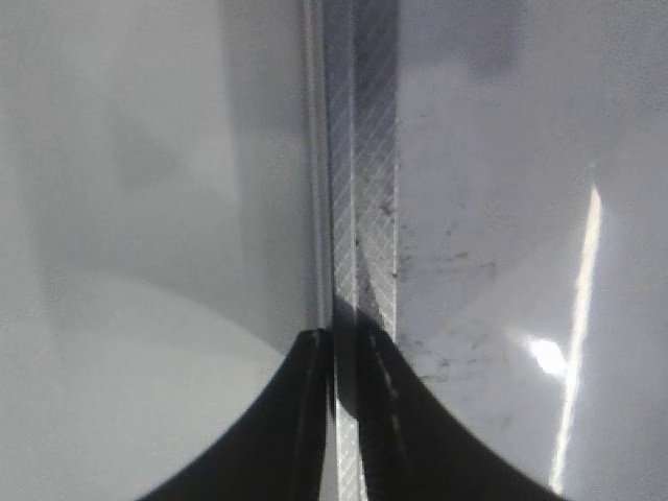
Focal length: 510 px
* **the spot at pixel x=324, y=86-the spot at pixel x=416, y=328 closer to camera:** The spot at pixel x=324, y=86.
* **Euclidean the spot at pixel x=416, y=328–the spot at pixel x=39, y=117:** 9 centimetres.
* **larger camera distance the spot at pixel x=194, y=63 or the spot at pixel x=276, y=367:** The spot at pixel x=276, y=367.
